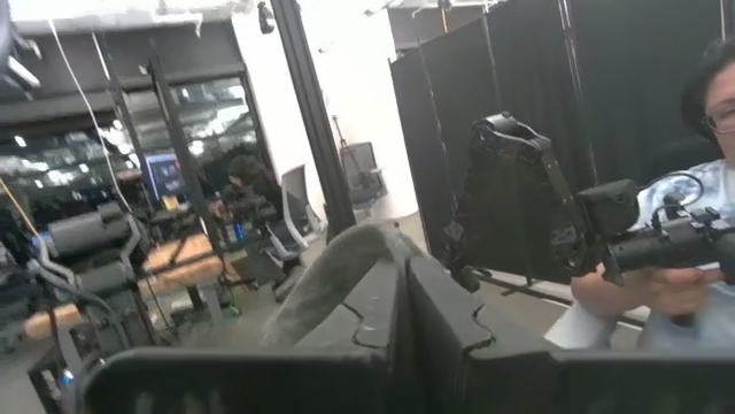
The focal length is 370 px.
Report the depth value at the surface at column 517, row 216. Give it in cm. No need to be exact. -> 244 centimeters
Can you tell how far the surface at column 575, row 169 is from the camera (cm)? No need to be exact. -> 193 centimeters
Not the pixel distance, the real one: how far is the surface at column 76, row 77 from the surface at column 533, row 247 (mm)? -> 4286 millimeters
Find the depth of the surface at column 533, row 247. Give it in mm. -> 2408 millimeters
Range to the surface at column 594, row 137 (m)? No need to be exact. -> 1.78 meters
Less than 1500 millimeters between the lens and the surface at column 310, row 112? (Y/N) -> Y
